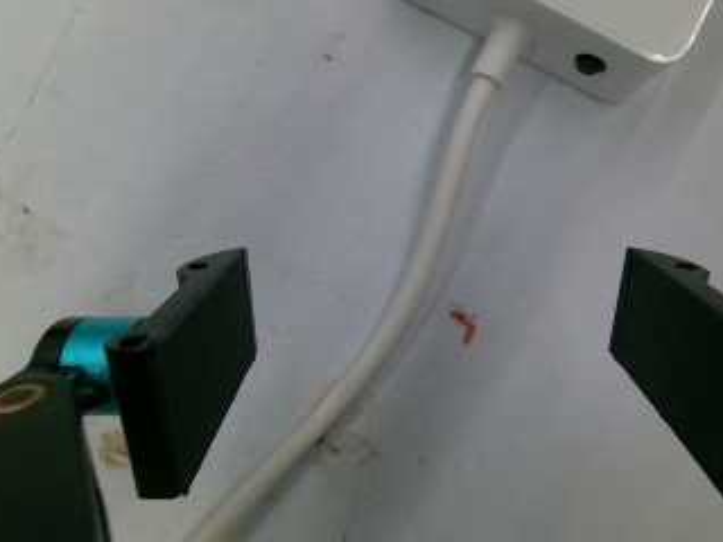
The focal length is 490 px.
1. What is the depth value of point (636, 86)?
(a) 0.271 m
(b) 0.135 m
(b)
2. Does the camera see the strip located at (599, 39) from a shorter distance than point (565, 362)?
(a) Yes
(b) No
(a)
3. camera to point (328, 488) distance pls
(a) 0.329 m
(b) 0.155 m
(b)
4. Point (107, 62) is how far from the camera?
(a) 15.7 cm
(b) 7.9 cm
(a)
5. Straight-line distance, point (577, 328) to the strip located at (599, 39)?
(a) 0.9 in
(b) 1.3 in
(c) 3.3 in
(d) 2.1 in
(c)
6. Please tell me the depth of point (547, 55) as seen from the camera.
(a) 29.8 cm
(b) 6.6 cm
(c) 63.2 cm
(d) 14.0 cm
(d)
